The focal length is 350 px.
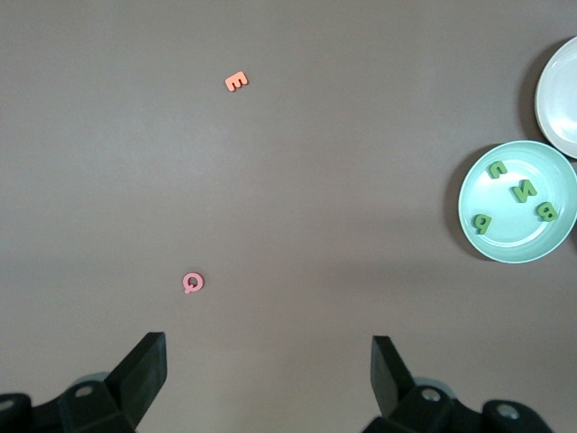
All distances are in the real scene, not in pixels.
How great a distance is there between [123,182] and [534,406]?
82.5 cm

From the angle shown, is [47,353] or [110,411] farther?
[47,353]

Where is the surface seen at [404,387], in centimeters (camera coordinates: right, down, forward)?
(3.7, 5.5, 11.4)

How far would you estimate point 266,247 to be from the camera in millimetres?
589

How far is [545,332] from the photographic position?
2.024 feet

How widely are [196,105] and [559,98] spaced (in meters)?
0.59

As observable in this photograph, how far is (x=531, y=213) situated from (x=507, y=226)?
0.05m

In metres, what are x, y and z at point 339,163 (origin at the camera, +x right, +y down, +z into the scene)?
(0.079, -0.093, 0.575)

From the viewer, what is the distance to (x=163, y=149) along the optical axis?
1.859 ft

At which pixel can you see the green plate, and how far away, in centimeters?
(514, 230), 58.8 centimeters

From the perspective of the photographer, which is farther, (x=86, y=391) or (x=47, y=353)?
(x=47, y=353)

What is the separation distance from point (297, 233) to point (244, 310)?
162 mm

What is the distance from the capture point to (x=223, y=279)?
0.59 m

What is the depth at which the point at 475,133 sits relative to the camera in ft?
1.88

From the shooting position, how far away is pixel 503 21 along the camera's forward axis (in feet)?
1.81

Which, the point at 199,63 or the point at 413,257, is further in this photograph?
the point at 413,257

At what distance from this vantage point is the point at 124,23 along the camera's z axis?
54.3 centimetres

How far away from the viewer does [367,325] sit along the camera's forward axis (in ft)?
2.00
